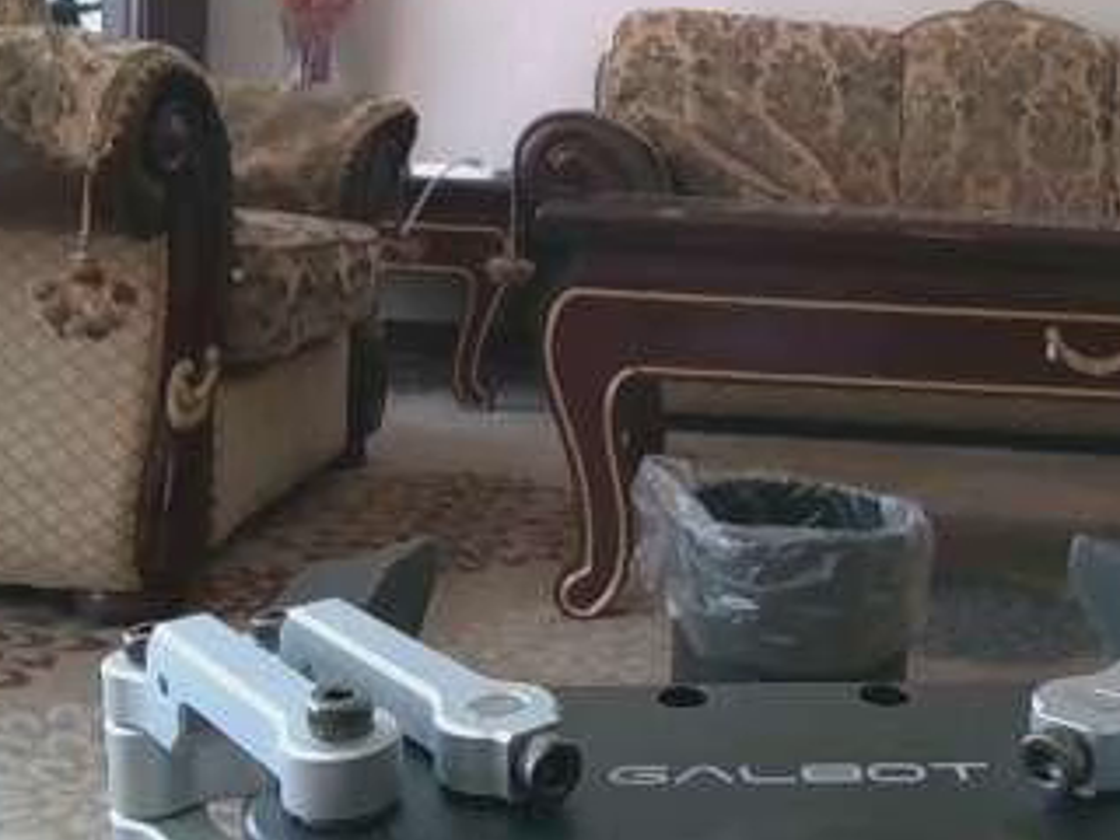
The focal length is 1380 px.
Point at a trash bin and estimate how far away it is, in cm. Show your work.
Location: (789, 579)
Endpoints: (642, 568), (929, 568)
Size in pixels = 929 - 642 = 287 px
Real size ≈ 25.1 cm
Distance = focal length × real size / size in pixels = 1380 × 25.1 / 287 = 120.7 cm
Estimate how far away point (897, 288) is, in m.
1.644
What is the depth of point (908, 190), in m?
3.255
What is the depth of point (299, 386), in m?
2.041
